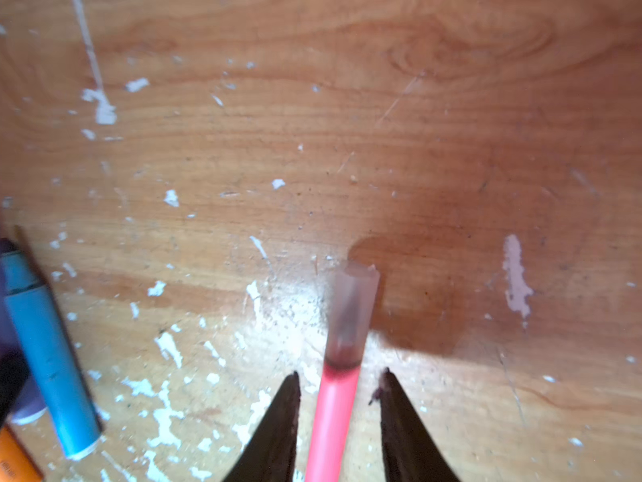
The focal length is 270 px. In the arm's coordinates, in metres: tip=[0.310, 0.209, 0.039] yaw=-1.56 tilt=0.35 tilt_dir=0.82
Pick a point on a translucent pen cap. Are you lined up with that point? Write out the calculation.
Translucent pen cap: at (351, 308)
Going straight down, the gripper lands at: (341, 373)
Error right in the picture ≈ 0.002 m
Error up in the picture ≈ 0.023 m
Picture right, in the arm's axes = (cos(yaw), sin(yaw)) = (cos(-1.56), sin(-1.56)) = (0.011, -1.000)
Picture up, in the arm's axes = (-sin(yaw), cos(yaw)) = (1.000, 0.011)
Move = error right × picture right + error up × picture up = 0.002 × (0.011, -1.000) + 0.023 × (1.000, 0.011) = (0.023, -0.002) m
New position = tip + move = (0.310, 0.209) + (0.023, -0.002) = (0.333, 0.207) m
Length of the move = √(0.023² + (-0.002)²) = 0.023 m
Lined up (within 0.02 m)? 0.023 ≥ 0.02, so no
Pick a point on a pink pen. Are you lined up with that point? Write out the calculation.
Pink pen: at (333, 417)
Going straight down, the gripper lands at: (341, 373)
Error right in the picture ≈ -0.003 m
Error up in the picture ≈ -0.018 m
Picture right, in the arm's axes = (cos(yaw), sin(yaw)) = (cos(-1.56), sin(-1.56)) = (0.011, -1.000)
Picture up, in the arm's axes = (-sin(yaw), cos(yaw)) = (1.000, 0.011)
Move = error right × picture right + error up × picture up = -0.003 × (0.011, -1.000) + (-0.018) × (1.000, 0.011) = (-0.018, 0.003) m
New position = tip + move = (0.310, 0.209) + (-0.018, 0.003) = (0.292, 0.212) m
Length of the move = √((-0.018)² + 0.003²) = 0.018 m
Lined up (within 0.02 m)? 0.018 < 0.02, so yes
